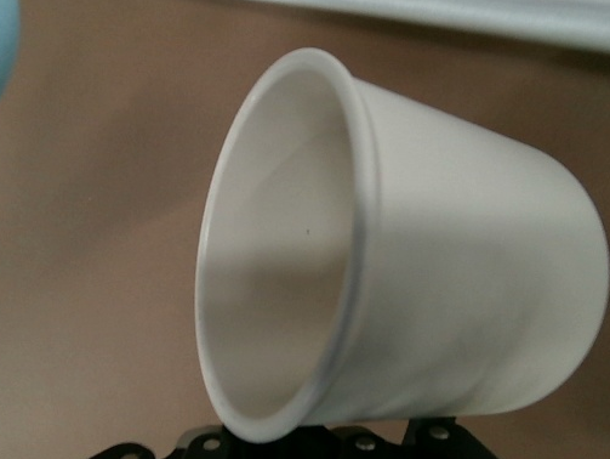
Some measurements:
(1) Work out how far the mug located at [426, 292] is from the camera's viewpoint.
Solution: roughly 9.0 cm
(2) What distance separates the point at [562, 156] from the camera?
Solution: roughly 16.8 cm
(3) In terms of distance from the camera, by what margin does the point at [166, 173] exceed the point at [511, 312]?
Solution: roughly 21.3 cm
(4) Going by depth from the camera, is the point at [239, 421] the nearer one relative to the point at [305, 244]?
Solution: yes
(5) What's the as-the-crow-flies distance from the point at [305, 244] to the mug located at [426, 292]?
Solution: roughly 7.3 cm
(6) What's the depth to the point at [207, 276]?
Solution: roughly 14.9 cm
(7) How far from the point at [166, 173] is the point at [207, 276]?
Solution: roughly 18.6 cm
